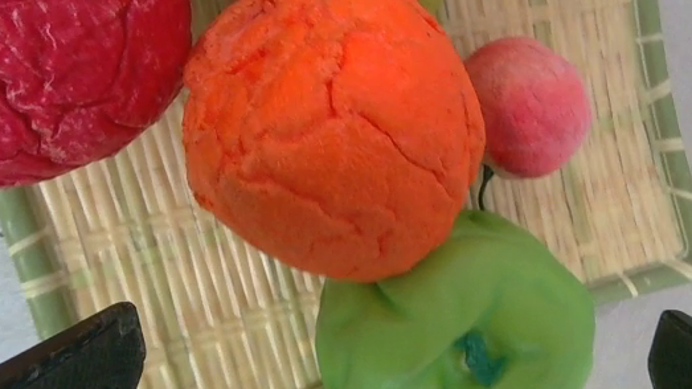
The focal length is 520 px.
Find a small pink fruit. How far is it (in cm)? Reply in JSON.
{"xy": [528, 102], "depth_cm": 13.4}
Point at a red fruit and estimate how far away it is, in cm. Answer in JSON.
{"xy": [65, 3], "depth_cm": 8.2}
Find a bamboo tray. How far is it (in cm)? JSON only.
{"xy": [172, 282], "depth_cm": 14.7}
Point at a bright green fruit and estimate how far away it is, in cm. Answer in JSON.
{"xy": [455, 352], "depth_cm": 11.0}
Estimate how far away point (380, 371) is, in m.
0.107
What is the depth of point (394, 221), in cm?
9.0
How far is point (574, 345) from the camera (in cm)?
11.5
